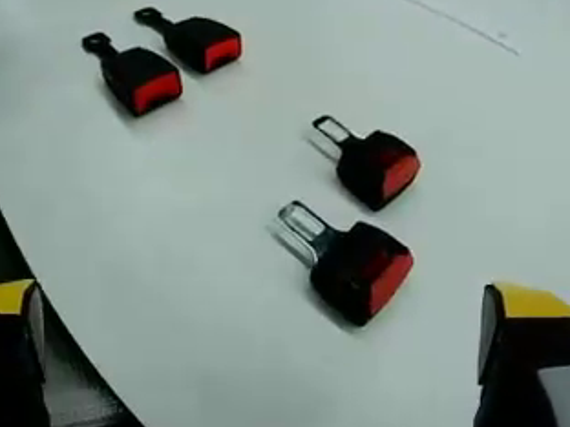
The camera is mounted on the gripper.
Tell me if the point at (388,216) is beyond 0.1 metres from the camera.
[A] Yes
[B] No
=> A
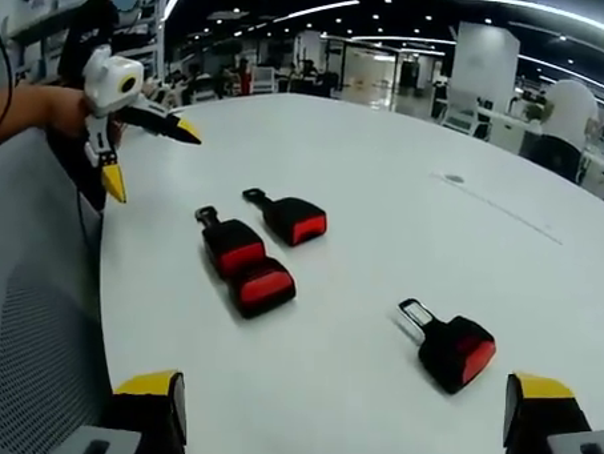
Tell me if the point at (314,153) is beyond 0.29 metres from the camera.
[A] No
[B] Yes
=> B
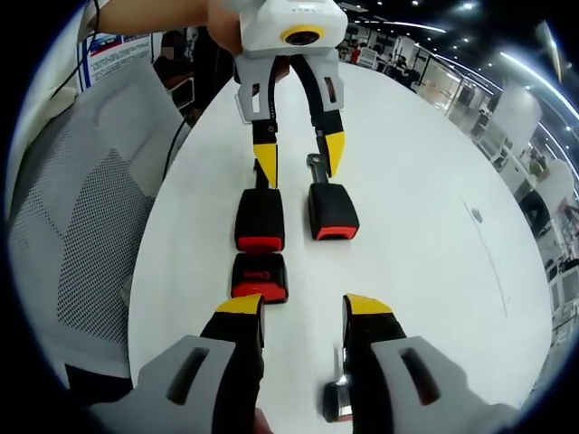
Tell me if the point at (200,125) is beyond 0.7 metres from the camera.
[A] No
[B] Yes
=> A
